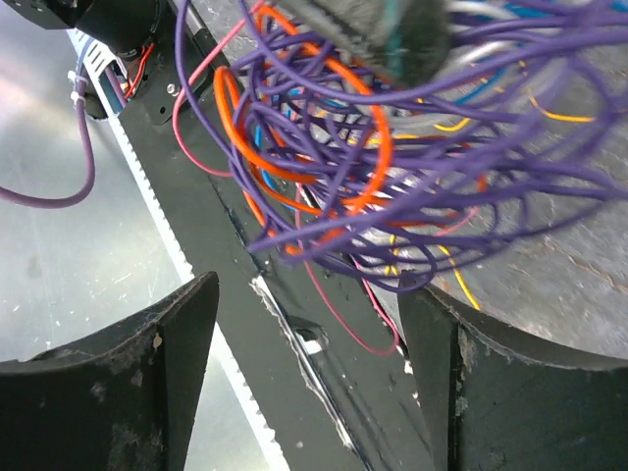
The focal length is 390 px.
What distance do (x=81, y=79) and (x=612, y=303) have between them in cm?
47.3

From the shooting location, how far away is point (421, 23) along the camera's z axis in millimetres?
72

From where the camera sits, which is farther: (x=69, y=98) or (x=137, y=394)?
(x=69, y=98)

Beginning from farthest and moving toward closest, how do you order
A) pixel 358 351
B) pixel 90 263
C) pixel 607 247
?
1. pixel 90 263
2. pixel 358 351
3. pixel 607 247

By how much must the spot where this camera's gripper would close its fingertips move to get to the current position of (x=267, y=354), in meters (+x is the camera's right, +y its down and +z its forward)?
(-0.030, 0.066, 0.124)

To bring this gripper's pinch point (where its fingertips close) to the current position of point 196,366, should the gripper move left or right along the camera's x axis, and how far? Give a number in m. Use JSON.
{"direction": "left", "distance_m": 0.035}

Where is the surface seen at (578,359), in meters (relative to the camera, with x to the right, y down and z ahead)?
(0.048, 0.022, 0.068)

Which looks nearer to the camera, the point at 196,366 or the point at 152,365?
the point at 152,365

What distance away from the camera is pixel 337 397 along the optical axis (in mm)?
251

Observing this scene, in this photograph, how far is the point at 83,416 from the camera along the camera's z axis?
6.3cm

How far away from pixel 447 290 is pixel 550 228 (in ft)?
0.214

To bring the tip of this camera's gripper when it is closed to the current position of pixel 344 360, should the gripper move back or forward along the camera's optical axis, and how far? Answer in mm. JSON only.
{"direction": "forward", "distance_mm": 102}

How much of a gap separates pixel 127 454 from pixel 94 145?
1.195ft

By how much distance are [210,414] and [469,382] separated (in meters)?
0.258

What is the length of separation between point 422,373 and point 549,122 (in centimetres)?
17.0

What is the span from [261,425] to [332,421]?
5.6 centimetres

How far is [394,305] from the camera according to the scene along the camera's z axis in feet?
0.792

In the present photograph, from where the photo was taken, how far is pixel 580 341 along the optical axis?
0.653 feet

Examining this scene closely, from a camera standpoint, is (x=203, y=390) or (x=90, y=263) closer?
(x=203, y=390)

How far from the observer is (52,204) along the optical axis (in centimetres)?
27.1

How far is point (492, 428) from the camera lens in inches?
2.98

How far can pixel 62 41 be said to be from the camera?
0.405 m

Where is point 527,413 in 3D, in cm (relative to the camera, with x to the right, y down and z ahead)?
(3.6, 3.0, 6.3)

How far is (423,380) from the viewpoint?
0.120 metres

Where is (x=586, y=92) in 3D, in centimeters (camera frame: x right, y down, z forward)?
(14.8, -7.7, 20.4)

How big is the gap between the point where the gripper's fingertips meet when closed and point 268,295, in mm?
132

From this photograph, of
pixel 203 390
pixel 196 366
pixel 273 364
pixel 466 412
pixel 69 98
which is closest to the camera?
pixel 466 412
